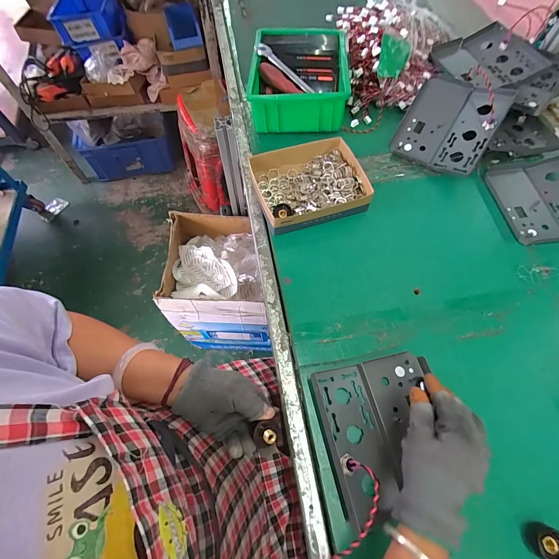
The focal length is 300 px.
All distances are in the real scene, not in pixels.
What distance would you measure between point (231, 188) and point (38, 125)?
949 mm

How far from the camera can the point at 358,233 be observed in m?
0.493

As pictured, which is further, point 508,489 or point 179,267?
point 179,267

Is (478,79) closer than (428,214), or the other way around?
(428,214)

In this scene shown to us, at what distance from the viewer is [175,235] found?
0.840 m

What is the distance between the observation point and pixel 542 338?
1.339 ft

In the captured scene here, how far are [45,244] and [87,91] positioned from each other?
2.317 feet

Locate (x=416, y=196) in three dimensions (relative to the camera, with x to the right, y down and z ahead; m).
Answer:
(0.241, -0.146, 0.525)

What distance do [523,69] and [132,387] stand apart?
0.850 metres

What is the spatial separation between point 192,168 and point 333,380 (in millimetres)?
1154

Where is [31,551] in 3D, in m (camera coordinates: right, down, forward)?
(-0.131, 0.143, 0.158)

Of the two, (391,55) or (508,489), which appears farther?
(391,55)

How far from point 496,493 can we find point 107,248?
58.88 inches

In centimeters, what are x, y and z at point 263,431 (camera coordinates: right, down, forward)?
(-1.8, 16.8, 33.0)

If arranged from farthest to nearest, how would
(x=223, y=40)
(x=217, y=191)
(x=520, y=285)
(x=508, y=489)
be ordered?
(x=217, y=191) > (x=223, y=40) > (x=520, y=285) > (x=508, y=489)

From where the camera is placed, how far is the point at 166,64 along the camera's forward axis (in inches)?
44.29

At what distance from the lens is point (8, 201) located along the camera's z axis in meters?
1.314

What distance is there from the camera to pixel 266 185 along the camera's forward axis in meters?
0.508

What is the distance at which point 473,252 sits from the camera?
475 mm

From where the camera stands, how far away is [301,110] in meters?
0.529

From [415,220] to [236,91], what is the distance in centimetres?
46.5

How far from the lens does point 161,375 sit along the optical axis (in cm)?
34.2

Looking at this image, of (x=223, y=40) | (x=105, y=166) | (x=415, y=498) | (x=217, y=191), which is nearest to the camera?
(x=415, y=498)
